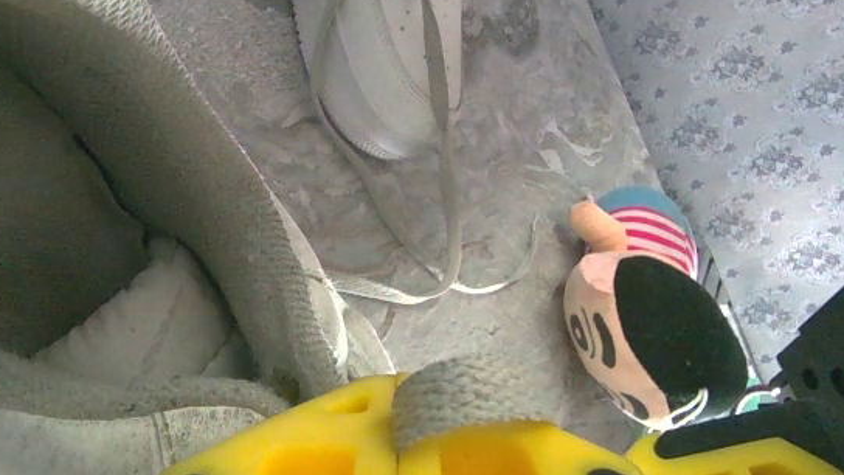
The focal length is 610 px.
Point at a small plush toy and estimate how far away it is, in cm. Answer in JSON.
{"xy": [650, 334], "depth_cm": 34.4}
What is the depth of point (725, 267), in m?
0.72
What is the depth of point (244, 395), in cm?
10.3
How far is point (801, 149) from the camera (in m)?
0.64
